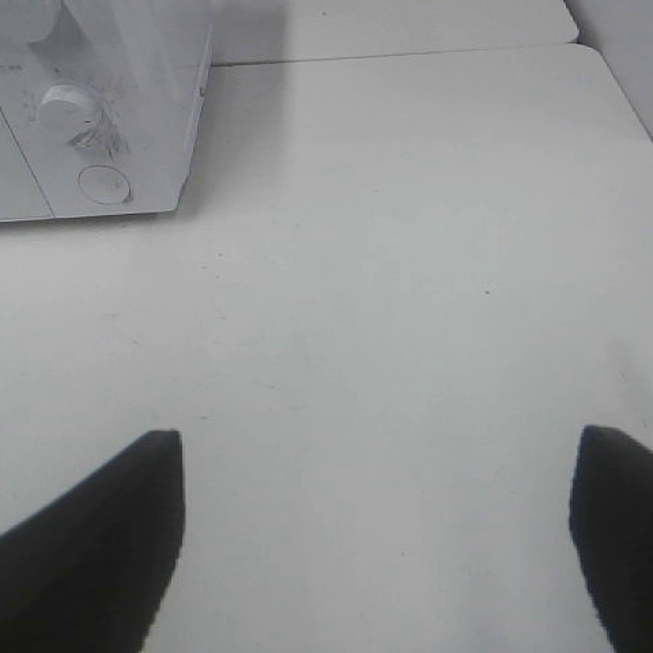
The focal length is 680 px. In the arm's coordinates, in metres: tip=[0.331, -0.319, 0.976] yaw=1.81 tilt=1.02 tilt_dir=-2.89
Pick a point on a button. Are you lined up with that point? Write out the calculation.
Button: pixel (104, 184)
Where the gripper would land if lowered straight down: below the image
Error right in the image ≈ -0.198 m
Error up in the image ≈ 0.324 m
Image right, in the arm's axes = (cos(yaw), sin(yaw)) = (cos(1.81), sin(1.81)) = (-0.237, 0.972)
Image up, in the arm's axes = (-sin(yaw), cos(yaw)) = (-0.972, -0.237)
Move = error right × image right + error up × image up = -0.198 × (-0.237, 0.972) + 0.324 × (-0.972, -0.237) = (-0.268, -0.269) m
Goal = tip + move = (0.331, -0.319) + (-0.268, -0.269) = (0.063, -0.588) m
Distance to move = √((-0.268)² + (-0.269)²) = 0.380 m
Lined up (within 0.02 m)? 0.380 ≥ 0.02, so no
